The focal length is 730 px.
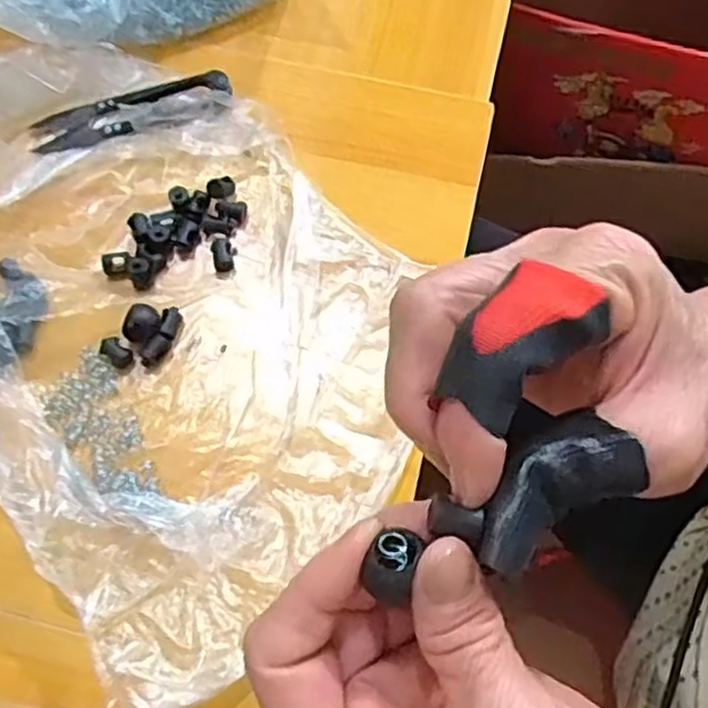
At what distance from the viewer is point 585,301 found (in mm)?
169

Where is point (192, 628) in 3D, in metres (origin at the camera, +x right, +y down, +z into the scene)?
(-0.061, 0.104, 0.278)

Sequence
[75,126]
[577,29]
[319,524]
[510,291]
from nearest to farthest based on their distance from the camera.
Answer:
[510,291] → [319,524] → [75,126] → [577,29]

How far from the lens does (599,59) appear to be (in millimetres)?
628

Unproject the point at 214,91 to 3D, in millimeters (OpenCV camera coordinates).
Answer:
(-71, -134, 375)

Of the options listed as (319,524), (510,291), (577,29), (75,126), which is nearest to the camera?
(510,291)

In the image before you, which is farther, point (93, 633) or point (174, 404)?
point (174, 404)

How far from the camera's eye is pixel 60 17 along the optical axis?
35.2cm

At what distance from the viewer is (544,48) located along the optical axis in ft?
2.086

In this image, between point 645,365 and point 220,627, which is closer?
point 645,365

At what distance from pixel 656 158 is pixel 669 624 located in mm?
506

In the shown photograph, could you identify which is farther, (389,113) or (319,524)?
(389,113)

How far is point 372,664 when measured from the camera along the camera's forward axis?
192 mm

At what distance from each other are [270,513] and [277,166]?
0.566 ft

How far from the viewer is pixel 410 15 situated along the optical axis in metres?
0.416

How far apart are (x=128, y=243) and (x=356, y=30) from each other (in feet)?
0.584

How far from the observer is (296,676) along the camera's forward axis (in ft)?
0.572

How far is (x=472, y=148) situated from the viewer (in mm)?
378

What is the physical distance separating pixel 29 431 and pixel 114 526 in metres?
0.053

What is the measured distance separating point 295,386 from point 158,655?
120 millimetres

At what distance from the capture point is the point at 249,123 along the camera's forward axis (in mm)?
371

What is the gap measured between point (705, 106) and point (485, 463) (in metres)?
0.591

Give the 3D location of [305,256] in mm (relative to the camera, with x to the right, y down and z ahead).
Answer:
(-23, -45, 343)
